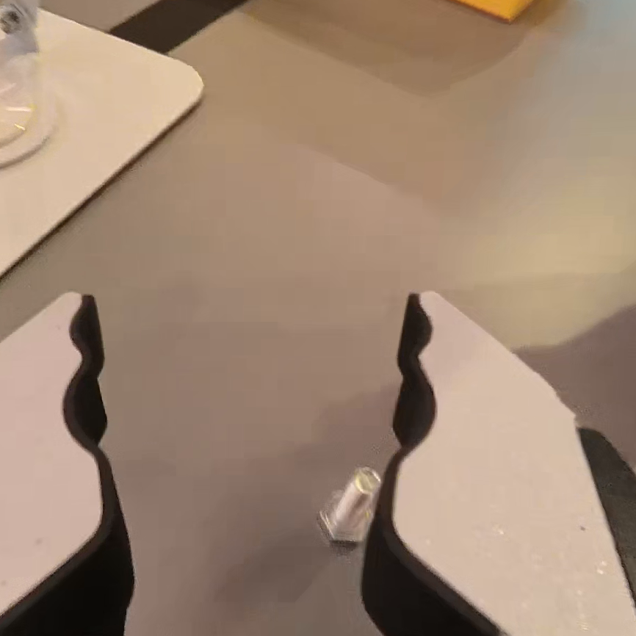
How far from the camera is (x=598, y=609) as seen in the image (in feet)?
0.219

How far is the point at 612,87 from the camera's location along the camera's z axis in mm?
416

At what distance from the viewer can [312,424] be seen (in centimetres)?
22.9

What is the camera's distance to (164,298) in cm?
25.4

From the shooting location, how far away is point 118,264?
26.2cm

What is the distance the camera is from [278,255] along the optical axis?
281 millimetres
